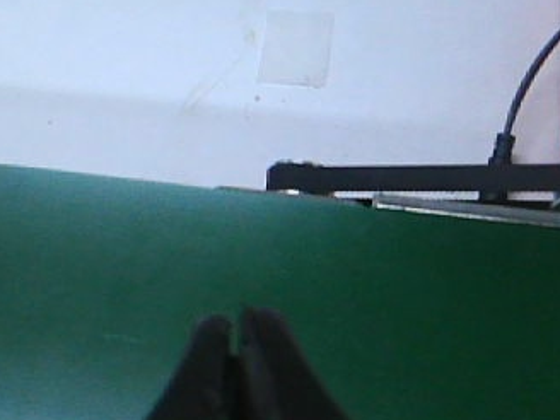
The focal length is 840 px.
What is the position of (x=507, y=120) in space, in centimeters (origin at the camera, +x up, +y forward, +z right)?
(3.4, 32.5, 8.7)

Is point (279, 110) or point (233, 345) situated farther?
point (279, 110)

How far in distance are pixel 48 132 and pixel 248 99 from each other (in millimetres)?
87

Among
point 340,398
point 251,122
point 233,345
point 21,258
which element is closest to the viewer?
point 233,345

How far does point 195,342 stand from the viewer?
10.4cm

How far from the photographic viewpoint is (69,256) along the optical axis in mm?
255

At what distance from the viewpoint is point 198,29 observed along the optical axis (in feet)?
1.24

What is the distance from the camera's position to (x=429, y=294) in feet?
0.80

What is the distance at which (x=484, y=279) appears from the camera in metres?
0.25

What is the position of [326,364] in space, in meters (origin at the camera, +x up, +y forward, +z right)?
(-0.043, 0.239, 0.013)

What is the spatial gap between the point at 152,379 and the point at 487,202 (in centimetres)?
12.0

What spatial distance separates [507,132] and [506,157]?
1.0cm

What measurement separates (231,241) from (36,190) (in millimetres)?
66

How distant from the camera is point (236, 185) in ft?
1.11

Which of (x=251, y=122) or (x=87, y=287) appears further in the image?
(x=251, y=122)

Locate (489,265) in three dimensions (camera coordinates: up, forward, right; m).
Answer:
(-0.016, 0.248, 0.060)

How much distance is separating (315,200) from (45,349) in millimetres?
91

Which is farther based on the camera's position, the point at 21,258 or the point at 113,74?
the point at 113,74

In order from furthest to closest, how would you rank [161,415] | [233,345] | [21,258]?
[21,258]
[233,345]
[161,415]

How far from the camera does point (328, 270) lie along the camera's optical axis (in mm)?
249

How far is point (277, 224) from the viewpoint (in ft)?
0.84

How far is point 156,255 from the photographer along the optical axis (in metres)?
0.25

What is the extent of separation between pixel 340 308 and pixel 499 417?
0.05 meters
